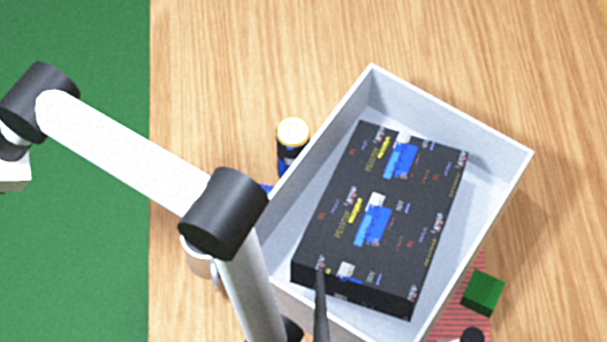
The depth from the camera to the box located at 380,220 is 1.42 m.
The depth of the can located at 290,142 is 1.45 m.
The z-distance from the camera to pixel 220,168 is 0.96 m.
